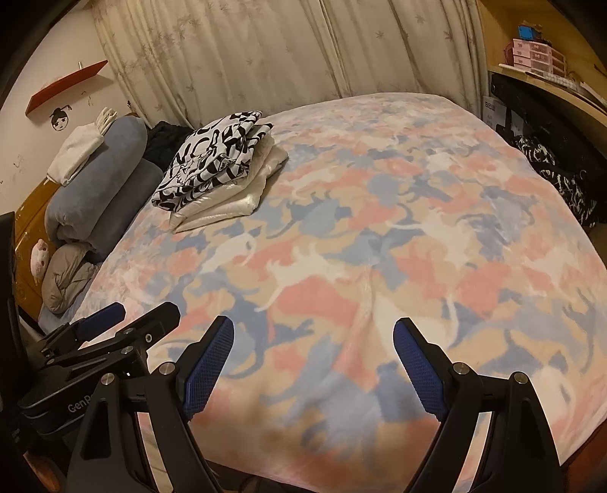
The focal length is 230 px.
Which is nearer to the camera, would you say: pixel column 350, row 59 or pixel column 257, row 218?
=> pixel column 257, row 218
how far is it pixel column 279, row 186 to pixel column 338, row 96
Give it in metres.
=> 1.21
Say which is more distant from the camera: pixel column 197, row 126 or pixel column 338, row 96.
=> pixel column 197, row 126
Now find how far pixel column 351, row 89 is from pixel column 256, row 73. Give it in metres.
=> 0.72
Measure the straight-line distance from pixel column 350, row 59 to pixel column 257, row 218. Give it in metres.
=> 1.43
